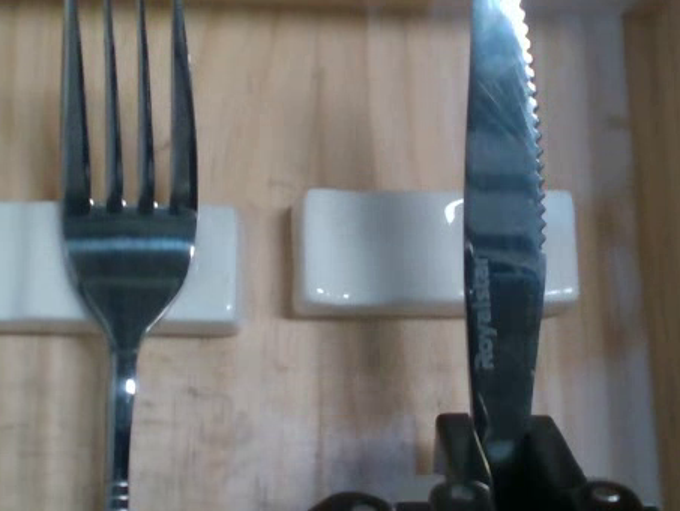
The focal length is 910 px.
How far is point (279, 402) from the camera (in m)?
0.236
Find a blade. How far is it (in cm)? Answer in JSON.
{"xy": [505, 245], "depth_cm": 16.8}
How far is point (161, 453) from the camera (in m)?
0.230
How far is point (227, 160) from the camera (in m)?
0.249
